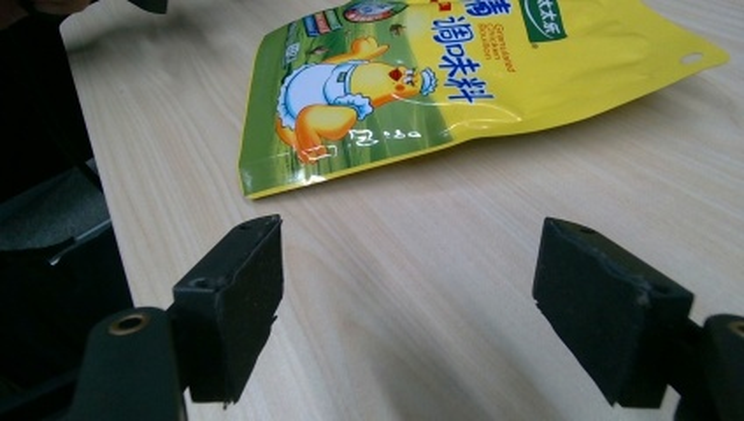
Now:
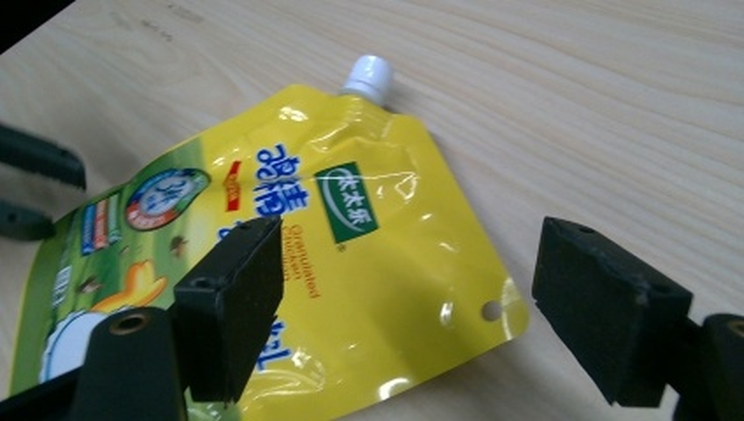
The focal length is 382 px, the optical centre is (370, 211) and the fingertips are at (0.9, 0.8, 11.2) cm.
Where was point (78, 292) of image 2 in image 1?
[308, 54]
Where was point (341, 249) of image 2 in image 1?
[534, 47]
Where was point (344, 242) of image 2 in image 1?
[537, 43]
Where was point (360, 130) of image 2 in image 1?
out of view
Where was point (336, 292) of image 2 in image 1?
[529, 71]
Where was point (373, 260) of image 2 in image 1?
[561, 58]
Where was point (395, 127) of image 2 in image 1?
out of view
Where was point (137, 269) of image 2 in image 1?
[361, 41]
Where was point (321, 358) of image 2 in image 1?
[520, 103]
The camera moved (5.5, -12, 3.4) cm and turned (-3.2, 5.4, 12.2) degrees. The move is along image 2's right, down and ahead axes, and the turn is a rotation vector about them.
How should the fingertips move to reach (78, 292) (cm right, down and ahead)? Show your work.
In image 1: (308, 54)
Lens distortion: small
Without the rotation = (308, 54) rotated by (3.2, -5.4, -12.2) degrees = (233, 46)
Parallax in y = 46 - 292 = -246 px
Pixels from centre = 46 - 211 = -165 px
Depth = (focal length * move down - pixels from centre * move ahead) / parallax = (382 * (-12) - (-165) * 3.4) / (-246) = (-4584 - (-561)) / (-246) = -4023 / (-246) = 16.4 cm
Right of the camera = (x - centre x) * depth / focal length = (78 - 370) * 16.4 / 382 = -12.5 cm
Down from the camera = (y - centre y) * depth / focal length = (292 - 211) * 16.4 / 382 = 3.5 cm
Offset = (right, down, depth) - fingertips = (-12.5, 3.5, 16.4) - (0.9, 0.8, 11.2) = (-13.4, 2.7, 5.2) cm
Would the fingertips close on that exact spot? no
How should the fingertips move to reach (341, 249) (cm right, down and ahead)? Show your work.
In image 1: (534, 47)
Lens distortion: small
Without the rotation = (534, 47) rotated by (3.2, -5.4, -12.2) degrees = (457, -1)
Parallax in y = -1 - 249 = -250 px
Pixels from centre = -1 - 211 = -212 px
Depth = (focal length * move down - pixels from centre * move ahead) / parallax = (382 * (-12) - (-212) * 3.4) / (-250) = (-4584 - (-720.8)) / (-250) = -3863.2 / (-250) = 15.5 cm
Right of the camera = (x - centre x) * depth / focal length = (341 - 370) * 15.5 / 382 = -1.2 cm
Down from the camera = (y - centre y) * depth / focal length = (249 - 211) * 15.5 / 382 = 1.5 cm
Offset = (right, down, depth) - fingertips = (-1.2, 1.5, 15.5) - (0.9, 0.8, 11.2) = (-2.1, 0.7, 4.3) cm
Would the fingertips close on that exact spot? no
